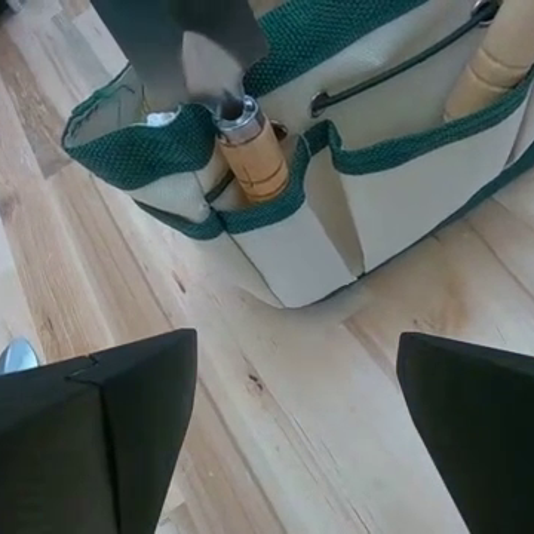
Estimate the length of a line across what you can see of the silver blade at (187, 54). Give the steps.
Physical size ≈ 3.9 cm
Opposite edges: (125, 54), (264, 54)
Apparent size = 264 − 125 = 139 px
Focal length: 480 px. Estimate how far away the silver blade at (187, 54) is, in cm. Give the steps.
Depth = focal length × physical size ÷ apparent size = 480 × 3.9 ÷ 139 = 13.5 cm
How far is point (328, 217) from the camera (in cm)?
19.2
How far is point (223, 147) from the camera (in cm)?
15.8
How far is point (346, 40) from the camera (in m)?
0.16
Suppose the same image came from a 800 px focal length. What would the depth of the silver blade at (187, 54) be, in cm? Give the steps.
Depth = focal length × physical size ÷ apparent size = 800 × 3.9 ÷ 139 = 22.4 cm
